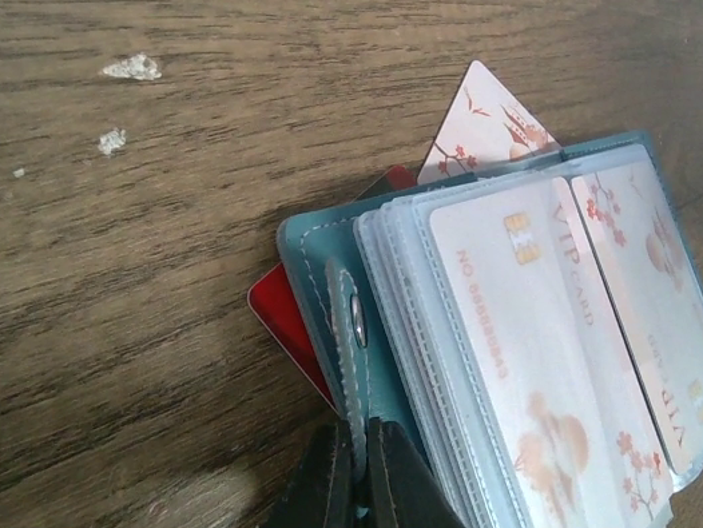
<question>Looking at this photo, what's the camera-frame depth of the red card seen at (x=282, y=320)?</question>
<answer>Approximately 10.0 cm.</answer>
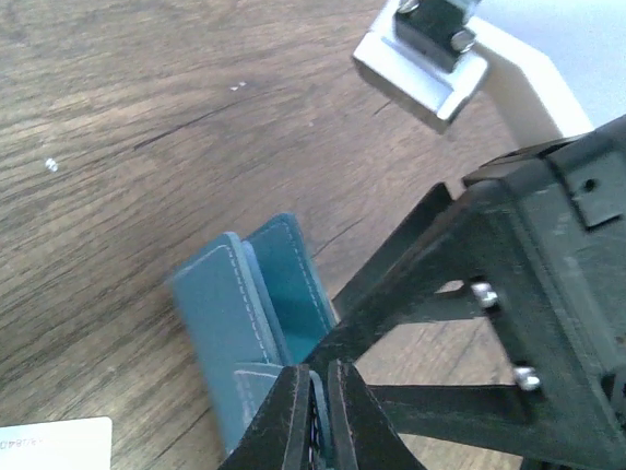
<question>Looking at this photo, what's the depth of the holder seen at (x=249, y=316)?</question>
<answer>Approximately 14.1 cm.</answer>
